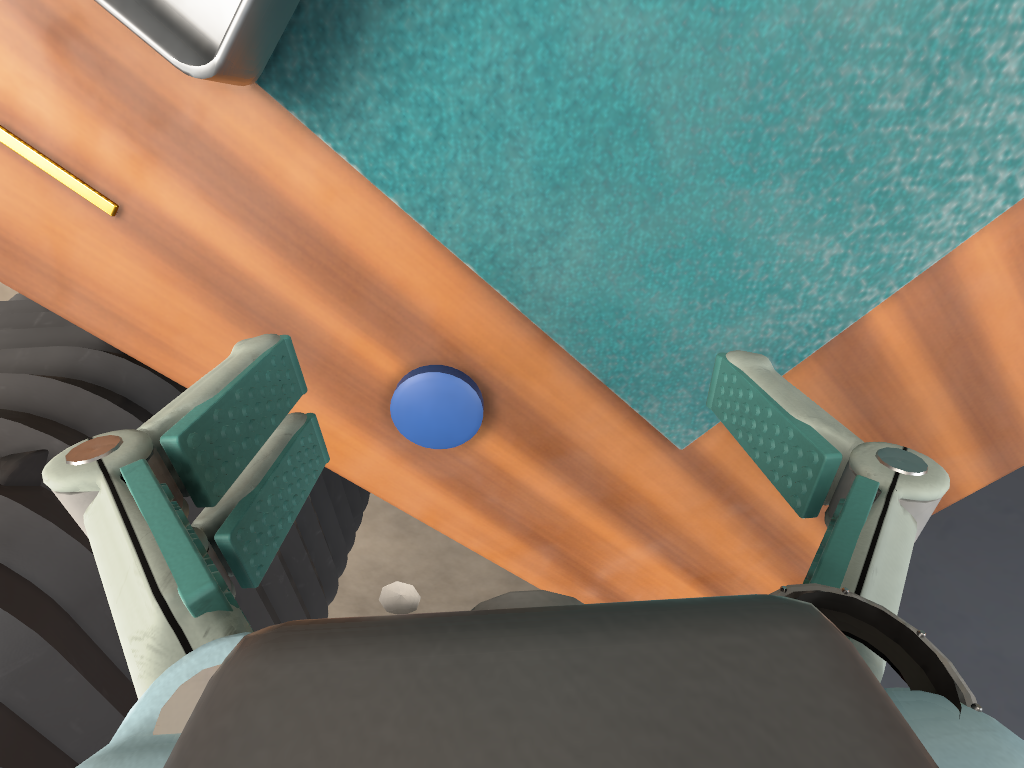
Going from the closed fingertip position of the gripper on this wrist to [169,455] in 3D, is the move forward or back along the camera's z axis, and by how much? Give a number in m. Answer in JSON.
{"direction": "back", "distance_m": 0.051}

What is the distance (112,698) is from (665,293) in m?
0.365

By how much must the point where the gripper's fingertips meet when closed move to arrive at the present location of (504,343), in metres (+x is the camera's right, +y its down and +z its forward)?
(-0.004, -0.022, 0.085)

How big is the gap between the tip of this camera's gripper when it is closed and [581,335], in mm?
89

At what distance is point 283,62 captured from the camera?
15.5 centimetres

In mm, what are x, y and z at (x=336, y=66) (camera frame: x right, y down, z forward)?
(-63, -114, 156)

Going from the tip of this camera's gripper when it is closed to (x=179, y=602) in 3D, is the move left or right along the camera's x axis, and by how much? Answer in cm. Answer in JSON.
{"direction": "left", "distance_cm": 3.9}

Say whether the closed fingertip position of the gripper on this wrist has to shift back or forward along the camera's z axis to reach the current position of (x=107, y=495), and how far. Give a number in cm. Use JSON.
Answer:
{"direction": "back", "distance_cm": 6.5}

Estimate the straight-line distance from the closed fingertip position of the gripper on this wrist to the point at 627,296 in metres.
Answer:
0.098

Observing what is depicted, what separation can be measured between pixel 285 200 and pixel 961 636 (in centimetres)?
147.4

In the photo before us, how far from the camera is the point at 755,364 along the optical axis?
0.388 ft

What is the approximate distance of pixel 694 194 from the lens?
0.595 ft

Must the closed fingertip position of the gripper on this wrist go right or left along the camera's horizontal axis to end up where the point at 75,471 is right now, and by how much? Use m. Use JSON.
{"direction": "left", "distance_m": 0.071}

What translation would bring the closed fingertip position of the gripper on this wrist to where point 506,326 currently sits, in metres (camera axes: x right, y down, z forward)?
(-0.003, -0.030, 0.080)

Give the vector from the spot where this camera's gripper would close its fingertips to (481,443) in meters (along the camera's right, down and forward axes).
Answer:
(-0.017, 0.032, 0.115)

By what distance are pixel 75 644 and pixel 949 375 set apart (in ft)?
1.581

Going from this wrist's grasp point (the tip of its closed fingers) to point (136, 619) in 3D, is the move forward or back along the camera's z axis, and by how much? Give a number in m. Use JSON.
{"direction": "back", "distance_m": 0.080}

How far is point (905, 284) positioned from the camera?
20.4cm

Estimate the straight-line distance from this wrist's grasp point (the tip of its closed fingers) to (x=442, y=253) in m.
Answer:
0.091

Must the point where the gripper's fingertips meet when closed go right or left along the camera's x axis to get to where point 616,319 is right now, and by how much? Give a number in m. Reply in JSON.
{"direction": "right", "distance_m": 0.050}
